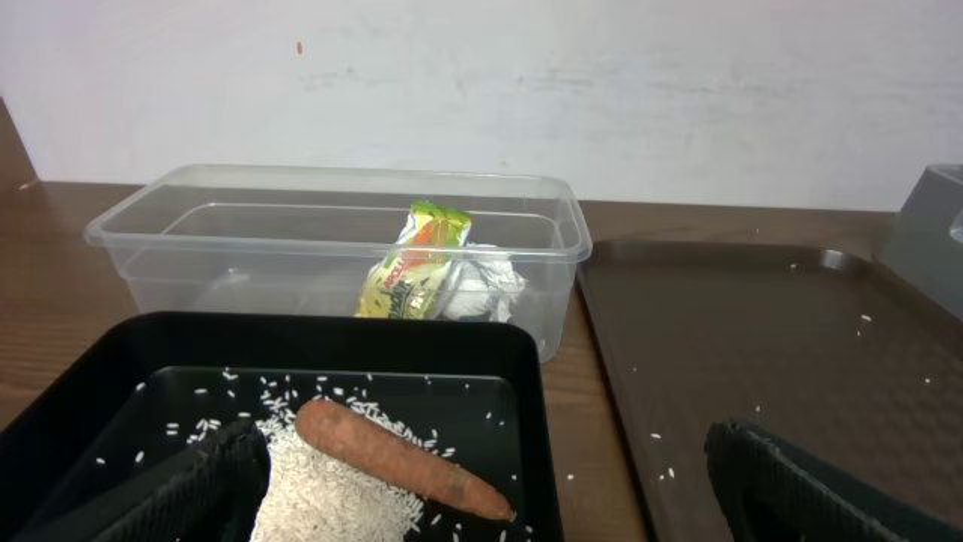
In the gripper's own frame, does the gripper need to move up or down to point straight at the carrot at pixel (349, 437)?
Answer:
Down
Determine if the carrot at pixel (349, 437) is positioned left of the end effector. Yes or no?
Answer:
Yes
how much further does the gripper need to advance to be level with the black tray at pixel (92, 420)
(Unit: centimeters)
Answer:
About 14.3 centimeters
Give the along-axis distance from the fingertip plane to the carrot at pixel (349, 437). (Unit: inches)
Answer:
About 4.9 inches
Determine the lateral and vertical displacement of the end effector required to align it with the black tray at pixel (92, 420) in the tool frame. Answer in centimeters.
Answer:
Left 22.8 centimeters, down 12.9 centimeters
